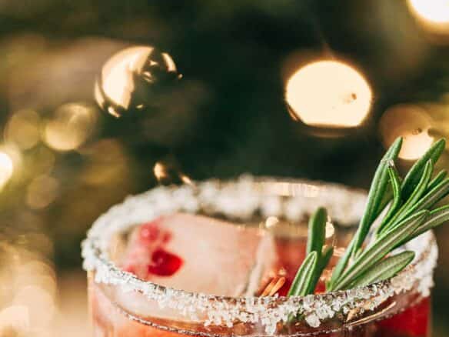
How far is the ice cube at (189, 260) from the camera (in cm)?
48.2
